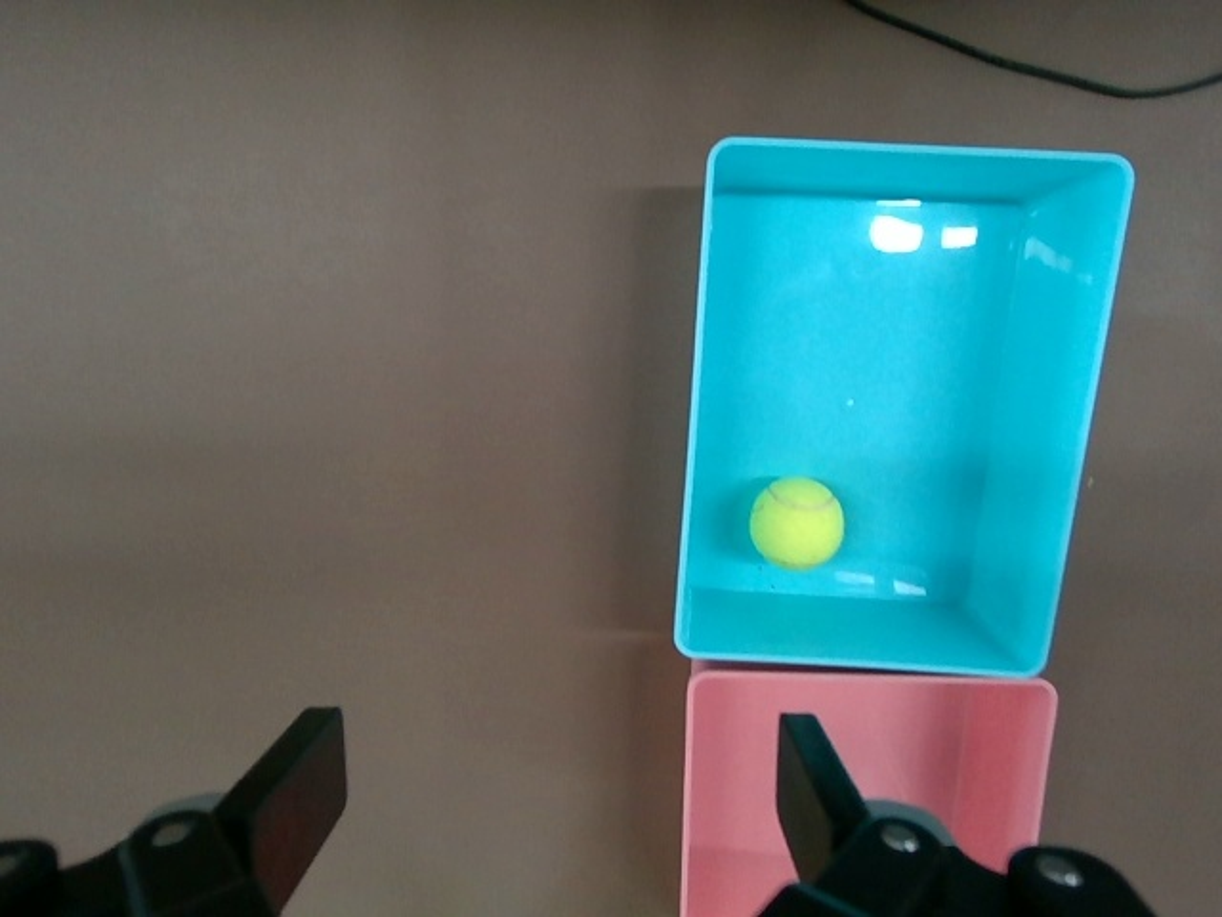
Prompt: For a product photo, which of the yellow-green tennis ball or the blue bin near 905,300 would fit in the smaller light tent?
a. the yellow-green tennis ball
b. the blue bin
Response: a. the yellow-green tennis ball

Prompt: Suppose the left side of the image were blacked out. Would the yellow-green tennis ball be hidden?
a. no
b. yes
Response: a. no

